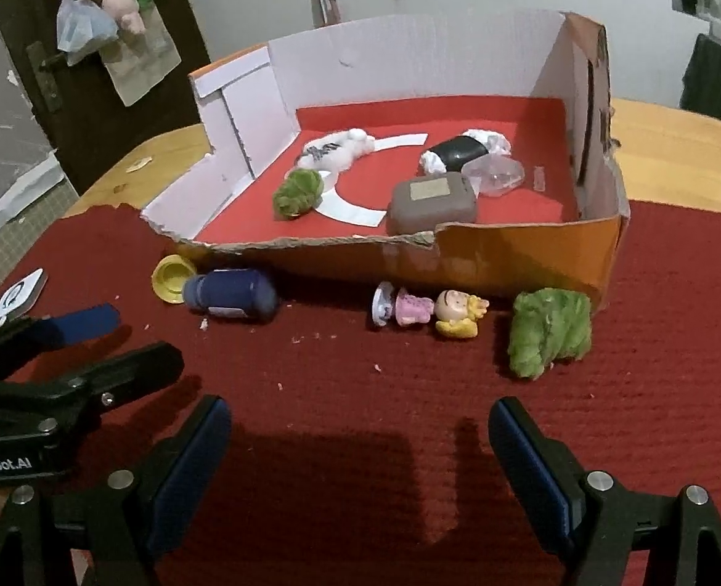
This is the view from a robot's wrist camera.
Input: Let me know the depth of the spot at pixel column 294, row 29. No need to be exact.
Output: 45 in, roughly.
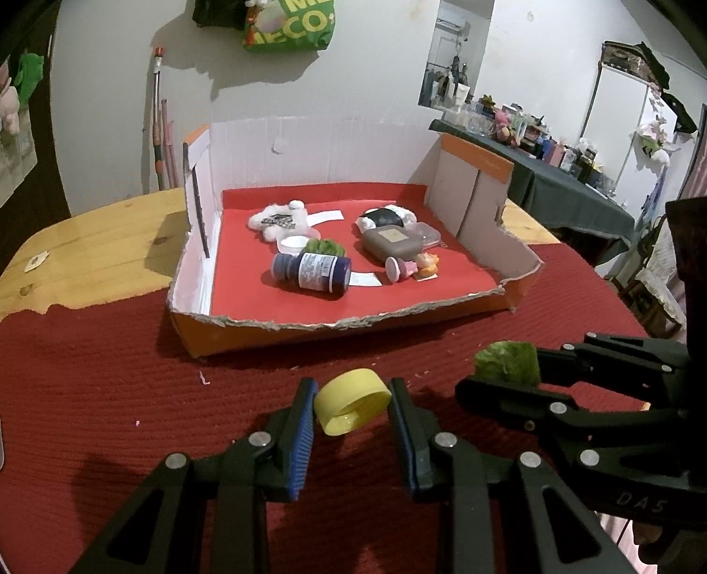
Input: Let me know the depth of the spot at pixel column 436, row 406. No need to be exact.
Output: 6 in, roughly.
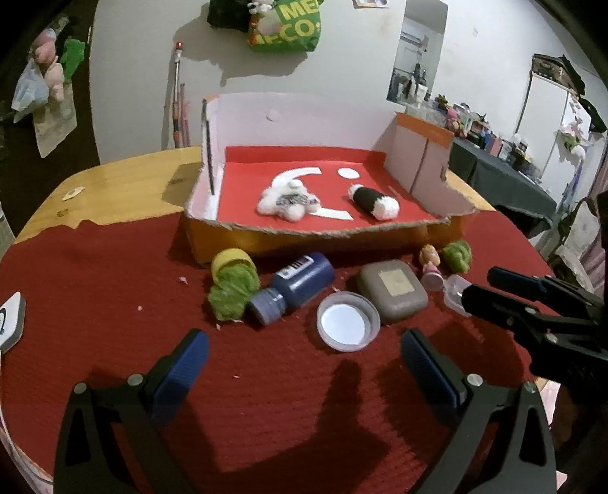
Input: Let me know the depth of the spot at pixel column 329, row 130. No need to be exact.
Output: 12 in, roughly.
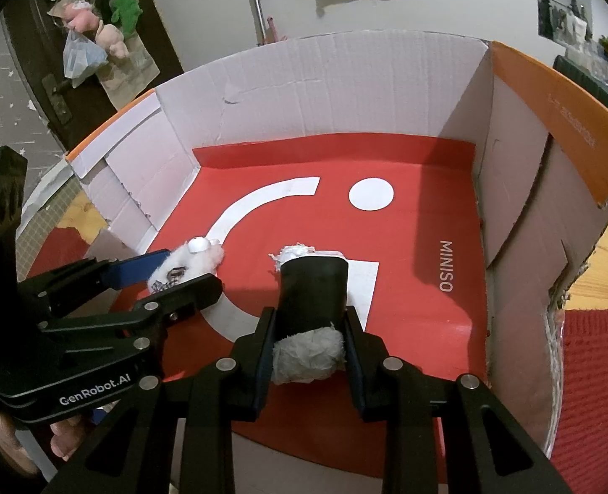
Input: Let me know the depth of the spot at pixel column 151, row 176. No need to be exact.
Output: 8 in, roughly.
